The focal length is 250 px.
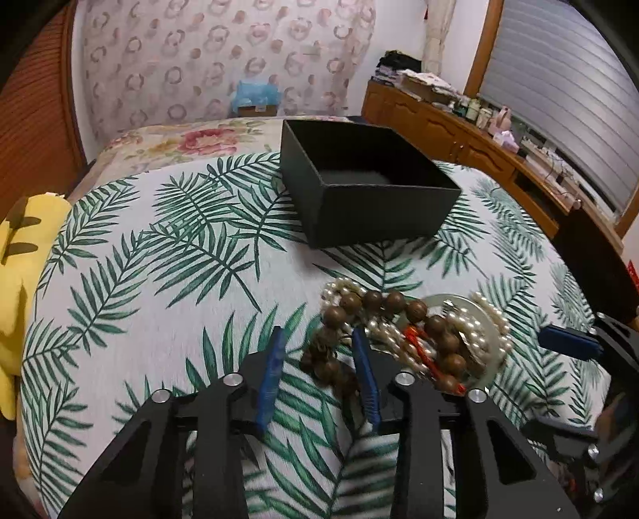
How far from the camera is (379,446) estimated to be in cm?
10.4

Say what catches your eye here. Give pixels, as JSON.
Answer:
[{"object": "brown wooden bead bracelet", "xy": [399, 315]}, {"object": "open black cardboard box", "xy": [360, 180]}]

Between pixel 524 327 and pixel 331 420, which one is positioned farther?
pixel 524 327

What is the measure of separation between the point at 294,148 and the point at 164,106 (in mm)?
1965

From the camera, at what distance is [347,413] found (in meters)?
0.12

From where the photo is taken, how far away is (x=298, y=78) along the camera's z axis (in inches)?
59.33

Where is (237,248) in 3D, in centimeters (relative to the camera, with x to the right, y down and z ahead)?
(-6.0, -1.8, 17.2)

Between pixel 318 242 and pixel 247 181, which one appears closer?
pixel 318 242

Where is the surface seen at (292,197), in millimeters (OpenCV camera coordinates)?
(-24, -65, 207)

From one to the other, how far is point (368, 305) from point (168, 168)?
0.848 ft

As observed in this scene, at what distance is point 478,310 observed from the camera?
12.9cm

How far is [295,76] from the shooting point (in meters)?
1.49

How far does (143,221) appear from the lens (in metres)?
0.17

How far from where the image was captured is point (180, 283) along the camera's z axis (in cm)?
14.5

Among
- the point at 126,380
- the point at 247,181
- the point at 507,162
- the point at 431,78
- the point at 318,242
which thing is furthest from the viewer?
the point at 431,78

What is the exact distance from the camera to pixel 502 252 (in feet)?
0.76

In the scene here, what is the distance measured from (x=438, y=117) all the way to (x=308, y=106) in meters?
1.07

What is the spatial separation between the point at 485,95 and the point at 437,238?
199.8 centimetres
